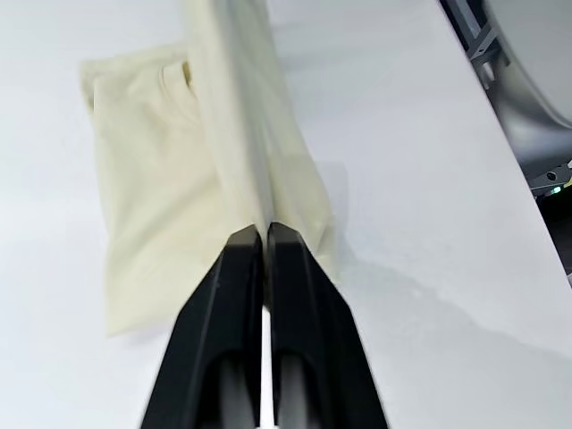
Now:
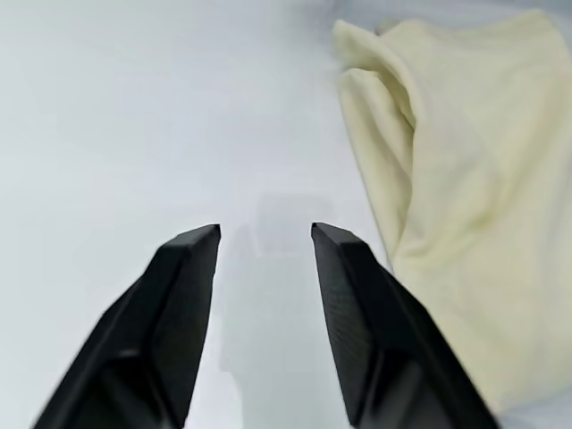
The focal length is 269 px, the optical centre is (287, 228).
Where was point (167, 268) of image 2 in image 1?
on the gripper
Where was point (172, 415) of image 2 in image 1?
on the gripper
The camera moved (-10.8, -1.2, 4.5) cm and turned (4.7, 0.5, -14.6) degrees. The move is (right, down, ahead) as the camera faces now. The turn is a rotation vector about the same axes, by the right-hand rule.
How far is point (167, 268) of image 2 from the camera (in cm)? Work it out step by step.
Match in image 1: it moves with the camera, so can't triangulate
Estimated depth ~ 6.6 cm
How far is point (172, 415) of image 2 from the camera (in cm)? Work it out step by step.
Match in image 1: it moves with the camera, so can't triangulate
Estimated depth ~ 6.3 cm
